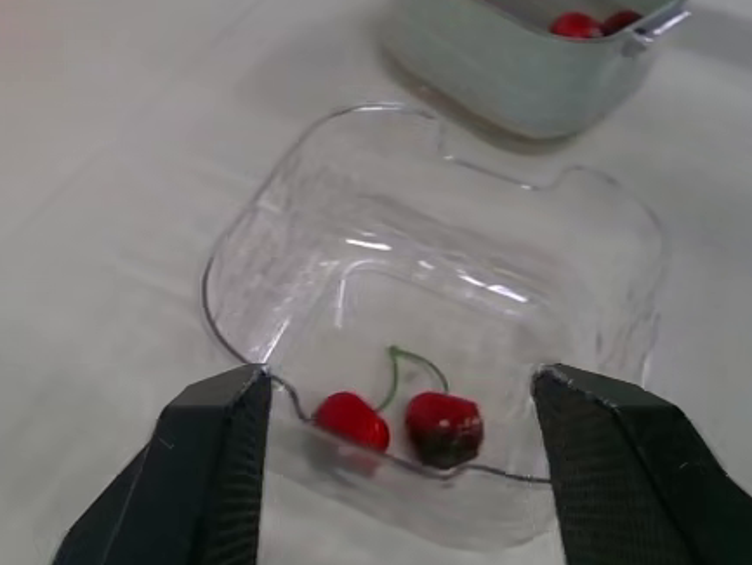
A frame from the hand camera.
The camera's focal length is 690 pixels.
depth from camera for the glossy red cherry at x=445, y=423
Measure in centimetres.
Along the camera's viewing axis, the glossy red cherry at x=445, y=423 is 25.8 centimetres out.

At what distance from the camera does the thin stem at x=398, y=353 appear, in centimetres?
The camera sees the thin stem at x=398, y=353 at a depth of 30.5 centimetres.

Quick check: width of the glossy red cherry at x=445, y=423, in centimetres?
The width across the glossy red cherry at x=445, y=423 works out to 2.9 centimetres.

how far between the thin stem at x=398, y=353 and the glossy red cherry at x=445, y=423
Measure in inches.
The distance of the thin stem at x=398, y=353 from the glossy red cherry at x=445, y=423 is about 2.2 inches.

